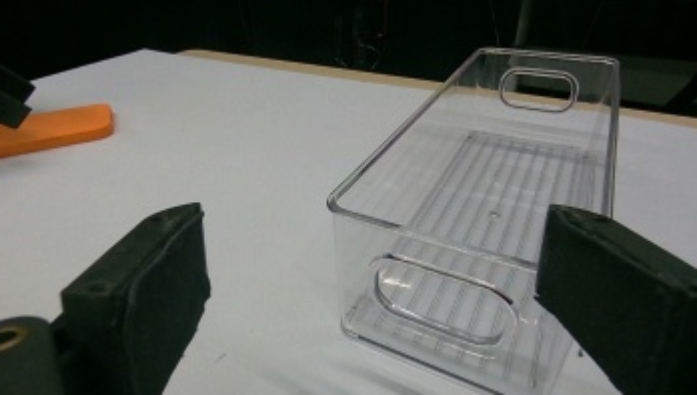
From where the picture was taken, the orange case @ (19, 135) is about three hundred eighty-six millimetres away.
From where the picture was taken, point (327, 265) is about two hundred forty-nine millimetres away.
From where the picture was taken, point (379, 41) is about two thousand ninety-six millimetres away.
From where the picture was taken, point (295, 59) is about one thousand seven hundred three millimetres away.
